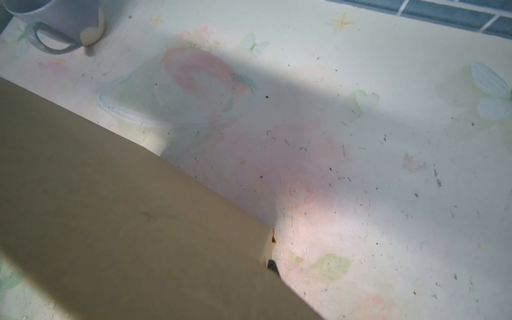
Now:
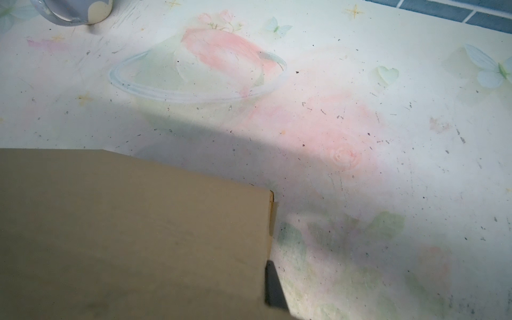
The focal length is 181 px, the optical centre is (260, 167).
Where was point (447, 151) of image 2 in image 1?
[416, 194]
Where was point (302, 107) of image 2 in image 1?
[266, 136]
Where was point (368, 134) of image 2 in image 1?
[330, 169]
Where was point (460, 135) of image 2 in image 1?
[437, 177]
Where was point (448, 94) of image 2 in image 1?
[435, 126]
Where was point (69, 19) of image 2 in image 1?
[64, 46]
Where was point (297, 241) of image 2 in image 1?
hidden
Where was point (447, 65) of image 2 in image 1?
[442, 89]
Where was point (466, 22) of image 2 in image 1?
[485, 29]
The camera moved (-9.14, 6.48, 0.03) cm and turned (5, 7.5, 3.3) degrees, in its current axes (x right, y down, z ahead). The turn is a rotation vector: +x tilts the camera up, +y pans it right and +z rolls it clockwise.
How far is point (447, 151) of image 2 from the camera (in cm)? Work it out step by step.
Match in image 1: (416, 194)
Lens distortion: small
With the camera's turn undone = (416, 194) rotated by (-5, -7.5, -3.3) degrees = (382, 199)
Disparity in x = 382 - 447 = -65 px
Pixels from centre = 382 - 260 = 122 px
Depth = (focal length * move right - pixels from centre * move ahead) / disparity = (181 * (-9.14) - 122 * 0.03) / (-65) = (-1654.34 - 3.66) / (-65) = -1658 / (-65) = 25.5 cm
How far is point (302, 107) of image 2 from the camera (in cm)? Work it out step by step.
Match in image 1: (266, 136)
Lens distortion: small
With the camera's turn undone = (266, 136) rotated by (-5, -7.5, -3.3) degrees = (241, 152)
Disparity in x = 241 - 302 = -61 px
Pixels from centre = 241 - 260 = -19 px
Depth = (focal length * move right - pixels from centre * move ahead) / disparity = (181 * (-9.14) - (-19) * 0.03) / (-61) = (-1654.34 - (-0.57)) / (-61) = -1653.77 / (-61) = 27.1 cm
